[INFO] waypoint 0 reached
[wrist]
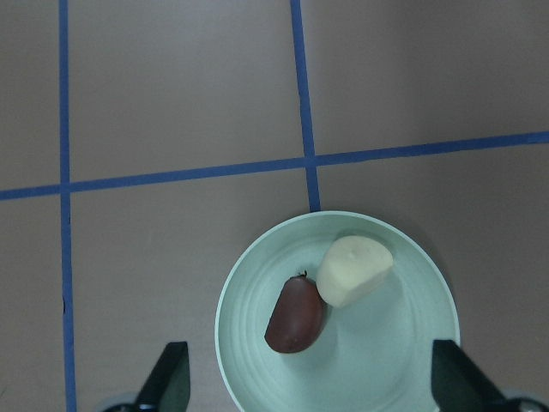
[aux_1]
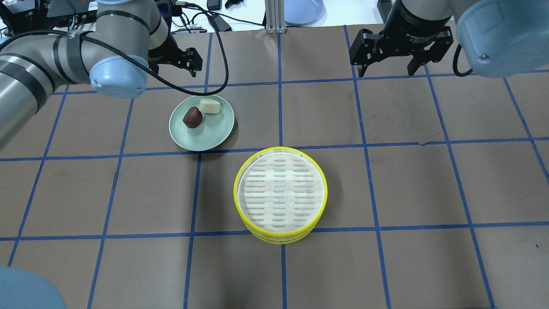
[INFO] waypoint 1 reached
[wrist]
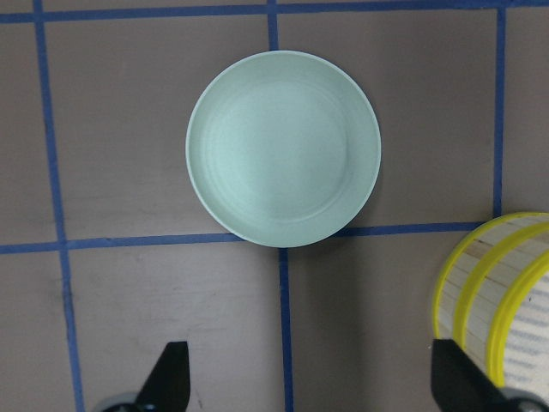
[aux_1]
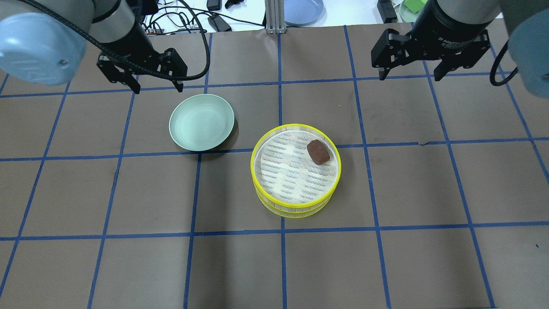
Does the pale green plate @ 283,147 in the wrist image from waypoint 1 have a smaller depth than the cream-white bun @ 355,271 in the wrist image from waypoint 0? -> No
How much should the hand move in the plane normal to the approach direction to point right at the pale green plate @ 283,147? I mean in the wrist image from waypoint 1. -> Left 0.5 cm; up 9.3 cm
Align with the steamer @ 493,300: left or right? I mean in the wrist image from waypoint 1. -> Right
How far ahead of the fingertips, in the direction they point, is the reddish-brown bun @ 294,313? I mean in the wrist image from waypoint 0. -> 14.9 cm
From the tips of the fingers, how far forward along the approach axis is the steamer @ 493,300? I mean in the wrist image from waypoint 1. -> 18.5 cm
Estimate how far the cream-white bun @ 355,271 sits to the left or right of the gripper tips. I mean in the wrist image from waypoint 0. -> Right 4.8 cm
